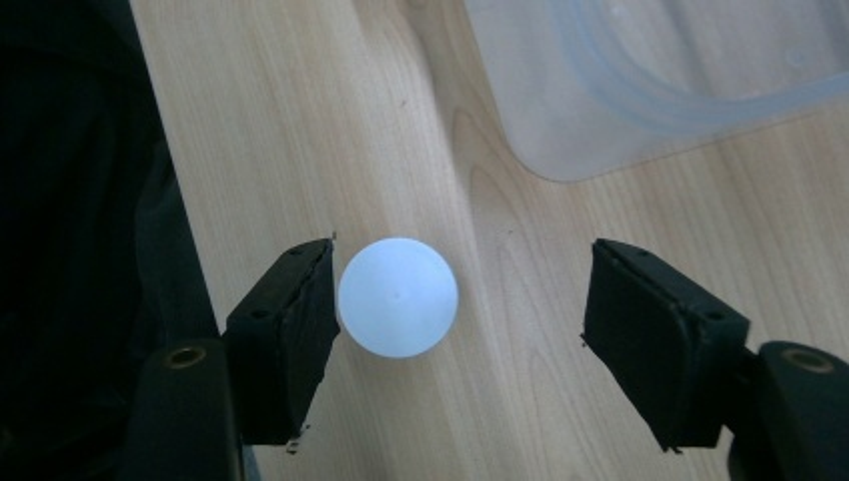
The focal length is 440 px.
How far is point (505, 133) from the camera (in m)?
0.203
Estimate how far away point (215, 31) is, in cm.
20.3
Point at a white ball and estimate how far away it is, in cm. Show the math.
Location: (399, 285)
Opposite edges: (398, 239), (398, 357)
Size in the image = 357 − 239 = 118 px
Physical size ≈ 3.9 cm
Depth = focal length × physical size / size in the image = 440 × 3.9 / 118 = 14.5 cm
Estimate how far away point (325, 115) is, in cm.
20.1
